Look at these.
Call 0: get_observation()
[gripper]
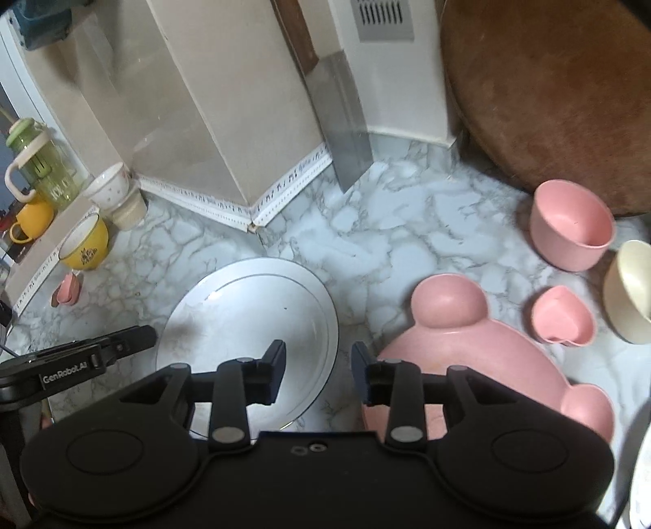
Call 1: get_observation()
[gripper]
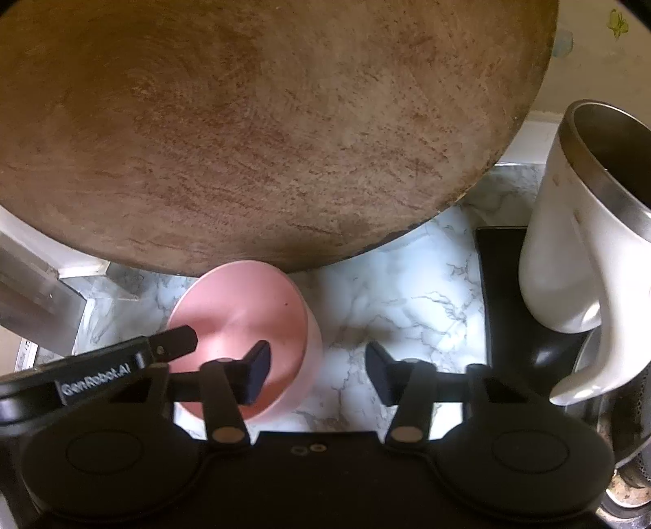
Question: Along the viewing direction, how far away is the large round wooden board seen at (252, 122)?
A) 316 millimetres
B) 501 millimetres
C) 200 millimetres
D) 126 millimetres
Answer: D

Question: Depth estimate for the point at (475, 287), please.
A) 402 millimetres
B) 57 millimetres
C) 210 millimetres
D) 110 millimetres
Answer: C

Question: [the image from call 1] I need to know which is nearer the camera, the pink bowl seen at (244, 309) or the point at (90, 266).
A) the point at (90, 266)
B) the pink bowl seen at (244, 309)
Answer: B

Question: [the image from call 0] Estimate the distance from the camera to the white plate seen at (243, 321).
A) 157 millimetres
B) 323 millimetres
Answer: B

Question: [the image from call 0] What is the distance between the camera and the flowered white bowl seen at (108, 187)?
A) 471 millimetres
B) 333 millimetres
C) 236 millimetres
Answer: A

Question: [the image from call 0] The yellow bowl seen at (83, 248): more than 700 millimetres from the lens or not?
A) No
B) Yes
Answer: A

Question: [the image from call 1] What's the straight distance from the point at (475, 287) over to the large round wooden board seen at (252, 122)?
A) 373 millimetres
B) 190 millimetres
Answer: B

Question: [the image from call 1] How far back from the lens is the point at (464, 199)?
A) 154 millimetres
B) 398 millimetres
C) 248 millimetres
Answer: C

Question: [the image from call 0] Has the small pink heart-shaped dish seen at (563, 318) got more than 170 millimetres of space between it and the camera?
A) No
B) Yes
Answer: B

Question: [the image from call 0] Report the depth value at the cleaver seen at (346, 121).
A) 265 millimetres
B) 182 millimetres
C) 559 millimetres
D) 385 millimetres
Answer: D

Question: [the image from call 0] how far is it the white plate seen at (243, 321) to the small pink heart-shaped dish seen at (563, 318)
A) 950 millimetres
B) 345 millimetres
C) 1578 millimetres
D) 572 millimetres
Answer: B

